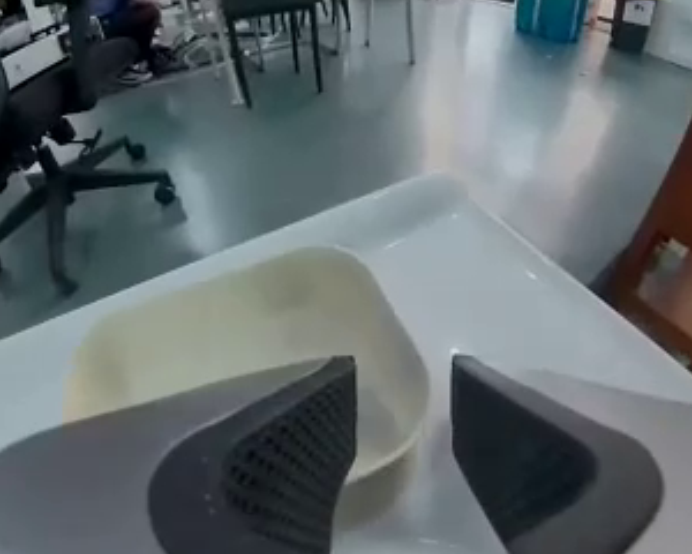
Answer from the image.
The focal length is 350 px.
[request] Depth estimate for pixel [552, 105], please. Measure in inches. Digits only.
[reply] 48.5
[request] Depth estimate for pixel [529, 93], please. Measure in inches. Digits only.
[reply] 51.7
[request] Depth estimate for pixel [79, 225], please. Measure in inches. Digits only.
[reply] 36.9
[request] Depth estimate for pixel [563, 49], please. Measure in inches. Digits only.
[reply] 71.8
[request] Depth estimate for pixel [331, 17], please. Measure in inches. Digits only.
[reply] 99.9
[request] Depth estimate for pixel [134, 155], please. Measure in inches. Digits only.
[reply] 45.5
